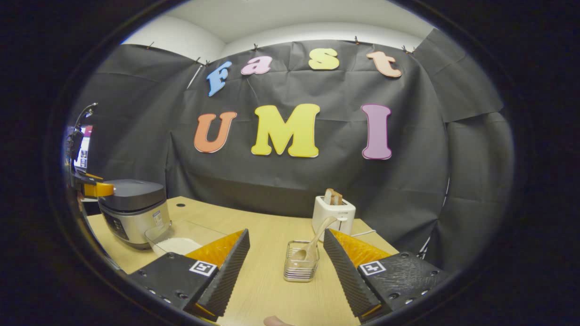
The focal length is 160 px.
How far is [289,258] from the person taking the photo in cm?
28.3

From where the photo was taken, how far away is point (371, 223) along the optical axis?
0.666 m

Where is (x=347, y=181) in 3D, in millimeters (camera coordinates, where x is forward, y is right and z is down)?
(697, 275, 92)

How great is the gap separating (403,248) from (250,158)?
101.6 cm

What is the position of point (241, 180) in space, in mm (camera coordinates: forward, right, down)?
(813, -265, 106)

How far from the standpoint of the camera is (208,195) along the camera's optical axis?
0.865 meters

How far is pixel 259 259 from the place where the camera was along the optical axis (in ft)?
1.171

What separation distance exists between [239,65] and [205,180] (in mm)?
1052

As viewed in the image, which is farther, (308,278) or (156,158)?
(156,158)

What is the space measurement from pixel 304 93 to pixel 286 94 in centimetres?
10.0

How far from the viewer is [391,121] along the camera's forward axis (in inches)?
24.64

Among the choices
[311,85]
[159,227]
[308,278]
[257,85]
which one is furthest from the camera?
[257,85]

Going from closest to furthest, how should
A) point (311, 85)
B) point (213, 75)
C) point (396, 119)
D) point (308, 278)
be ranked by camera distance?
point (308, 278), point (396, 119), point (311, 85), point (213, 75)

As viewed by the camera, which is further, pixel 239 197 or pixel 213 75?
pixel 213 75

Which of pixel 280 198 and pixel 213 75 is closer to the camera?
pixel 280 198

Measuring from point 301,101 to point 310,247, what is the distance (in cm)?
76.9

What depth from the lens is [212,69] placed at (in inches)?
40.20

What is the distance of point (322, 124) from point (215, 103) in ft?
2.560

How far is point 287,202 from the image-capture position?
76.2cm

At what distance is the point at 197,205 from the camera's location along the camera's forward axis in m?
0.792

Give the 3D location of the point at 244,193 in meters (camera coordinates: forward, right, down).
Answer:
(0.808, -0.250, 0.185)

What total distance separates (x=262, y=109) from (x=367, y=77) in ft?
2.152

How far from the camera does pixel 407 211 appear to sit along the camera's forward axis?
0.573 m
